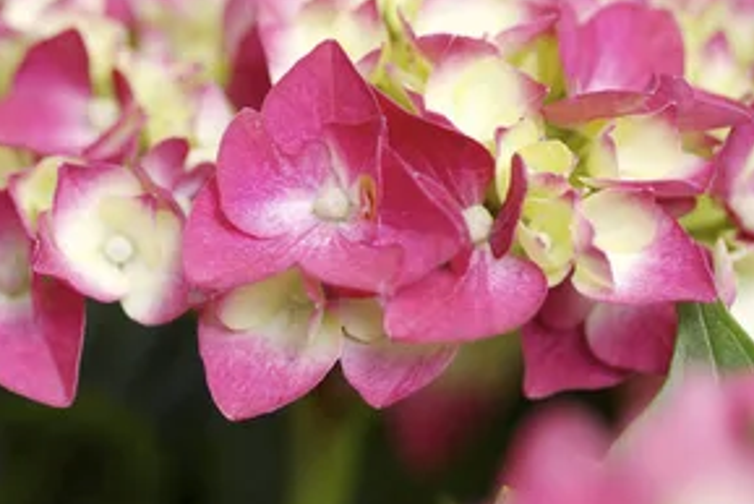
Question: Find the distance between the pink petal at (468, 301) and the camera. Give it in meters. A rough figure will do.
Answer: Approximately 0.32 meters

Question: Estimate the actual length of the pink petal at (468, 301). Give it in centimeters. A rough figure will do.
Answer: Approximately 2 centimeters

